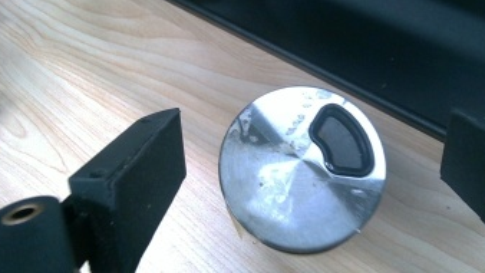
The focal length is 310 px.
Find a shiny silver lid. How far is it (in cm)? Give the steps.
Location: (302, 168)
Edges: (218, 170), (385, 170)
Size in the image = 385 - 218 = 167 px
Actual size: about 5.6 cm
Distance from the camera = focal length * actual size / size in the image = 310 * 5.6 / 167 = 10.4 cm
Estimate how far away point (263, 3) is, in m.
0.258
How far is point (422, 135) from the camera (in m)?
0.217
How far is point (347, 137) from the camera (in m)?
0.108
